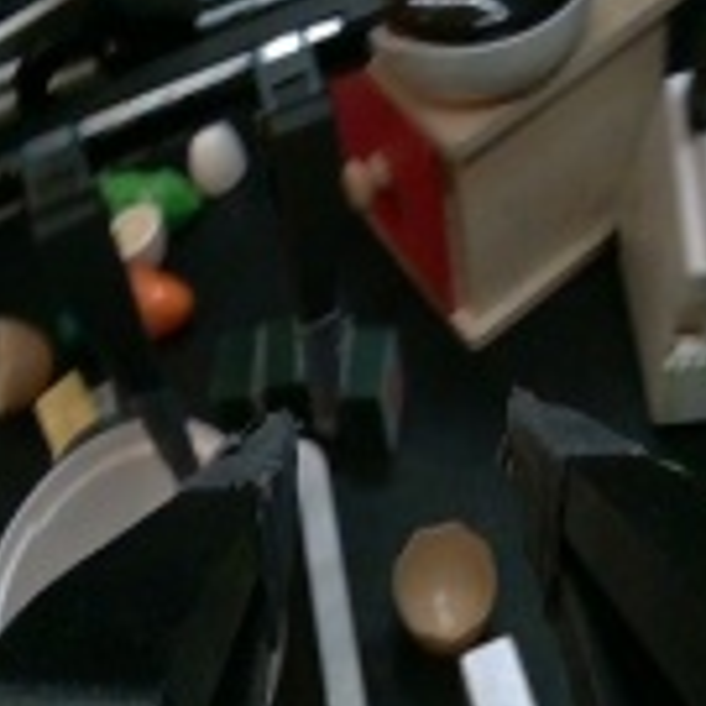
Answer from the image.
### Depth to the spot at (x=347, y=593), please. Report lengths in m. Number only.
0.395

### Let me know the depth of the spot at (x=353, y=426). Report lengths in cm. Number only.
42.5

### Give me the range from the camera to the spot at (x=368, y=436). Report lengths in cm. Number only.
42.7

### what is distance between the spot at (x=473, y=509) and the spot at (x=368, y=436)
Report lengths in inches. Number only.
2.4

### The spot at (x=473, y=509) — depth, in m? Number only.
0.408

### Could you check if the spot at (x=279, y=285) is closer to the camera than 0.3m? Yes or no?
No

